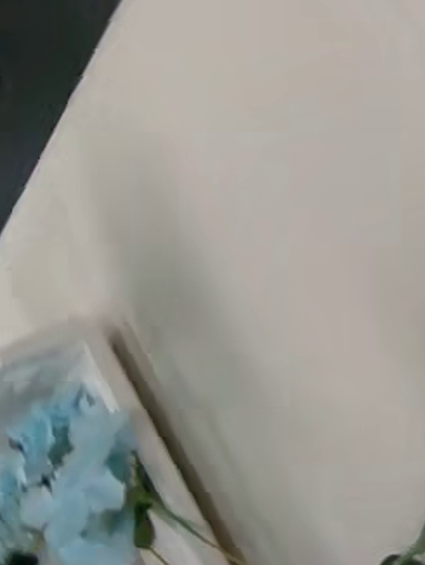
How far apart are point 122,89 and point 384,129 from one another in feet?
0.770

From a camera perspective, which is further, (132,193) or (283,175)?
(132,193)

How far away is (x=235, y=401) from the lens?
20.85 inches

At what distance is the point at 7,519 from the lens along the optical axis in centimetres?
60.7

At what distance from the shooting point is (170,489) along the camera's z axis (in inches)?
23.86

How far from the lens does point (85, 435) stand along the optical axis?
574 mm

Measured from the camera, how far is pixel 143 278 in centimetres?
57.4

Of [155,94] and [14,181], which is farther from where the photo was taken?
[14,181]

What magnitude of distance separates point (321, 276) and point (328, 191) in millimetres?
55

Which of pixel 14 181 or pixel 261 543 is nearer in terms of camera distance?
pixel 261 543

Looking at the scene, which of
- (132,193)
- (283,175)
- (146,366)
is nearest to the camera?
(283,175)

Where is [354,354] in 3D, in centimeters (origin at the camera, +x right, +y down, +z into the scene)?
(8.4, 4.2, 40.0)

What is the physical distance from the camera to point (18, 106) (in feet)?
8.089

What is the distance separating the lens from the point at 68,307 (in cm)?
73.1

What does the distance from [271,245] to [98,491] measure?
267 millimetres

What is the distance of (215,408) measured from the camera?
0.560 metres

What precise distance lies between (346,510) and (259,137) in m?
0.259

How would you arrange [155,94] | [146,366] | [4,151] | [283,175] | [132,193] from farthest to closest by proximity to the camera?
1. [4,151]
2. [146,366]
3. [132,193]
4. [155,94]
5. [283,175]

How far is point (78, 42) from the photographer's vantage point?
1983mm

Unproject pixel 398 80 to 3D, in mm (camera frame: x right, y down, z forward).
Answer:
(85, -93, 304)

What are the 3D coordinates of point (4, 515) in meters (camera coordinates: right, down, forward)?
(-0.179, 0.201, 0.610)

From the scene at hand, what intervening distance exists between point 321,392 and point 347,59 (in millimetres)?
214

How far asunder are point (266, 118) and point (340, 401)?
180 millimetres
